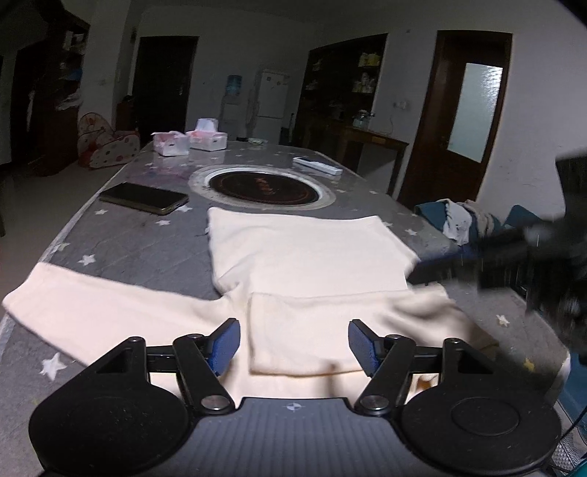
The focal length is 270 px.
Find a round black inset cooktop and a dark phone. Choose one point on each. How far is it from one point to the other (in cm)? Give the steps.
Round black inset cooktop: at (266, 188), depth ≈ 56.5 cm
Dark phone: at (149, 199), depth ≈ 38.7 cm
Gap across the image ≈ 18.0 cm
Depth gap = 56.5 - 38.7 = 17.8 cm
Distance = sqrt(gap across the image^2 + depth gap^2) = sqrt(18.0^2 + 17.8^2) = 25.3 cm
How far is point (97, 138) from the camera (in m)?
2.76
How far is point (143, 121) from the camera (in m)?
3.77
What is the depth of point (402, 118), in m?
2.41
